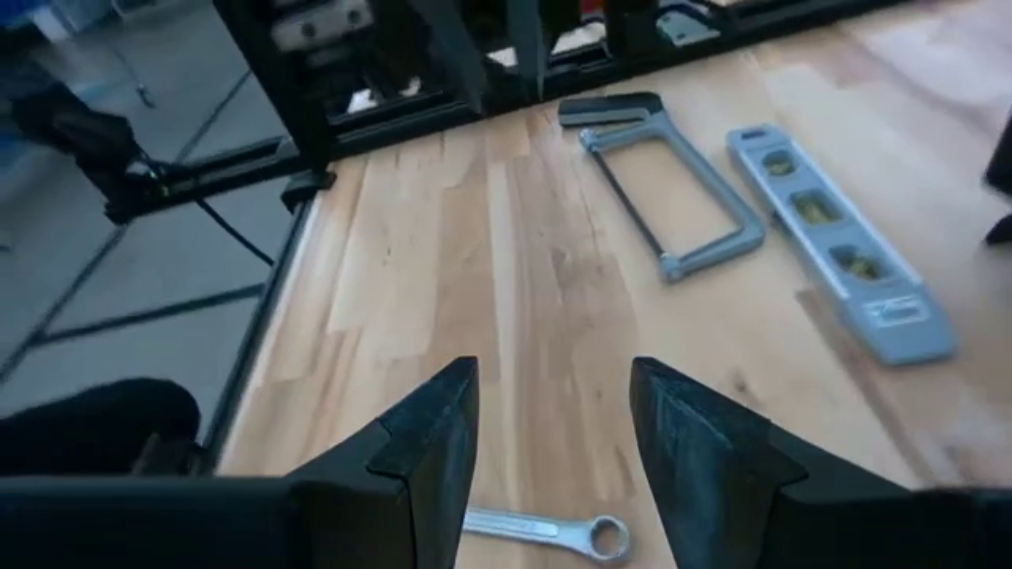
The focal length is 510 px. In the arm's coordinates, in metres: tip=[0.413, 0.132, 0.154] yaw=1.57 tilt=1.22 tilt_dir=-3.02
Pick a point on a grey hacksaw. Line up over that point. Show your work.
Grey hacksaw: pixel (664, 188)
Spot straight below the gripper: below the picture
Gap right in the picture ≈ 0.066 m
Gap up in the picture ≈ 0.275 m
Picture right, in the arm's axes = (cos(yaw), sin(yaw)) = (cos(1.57), sin(1.57)) = (0.001, 1.000)
Picture up, in the arm's axes = (-sin(yaw), cos(yaw)) = (-1.000, 0.001)
Move = gap right × picture right + gap up × picture up = 0.066 × (0.001, 1.000) + 0.275 × (-1.000, 0.001) = (-0.275, 0.066) m
New position = tip + move = (0.413, 0.132) + (-0.275, 0.066) = (0.138, 0.198) m
Length of the move = √((-0.275)² + 0.066²) = 0.283 m
Lined up before the move (within 0.02 m)? 0.283 ≥ 0.02, so no
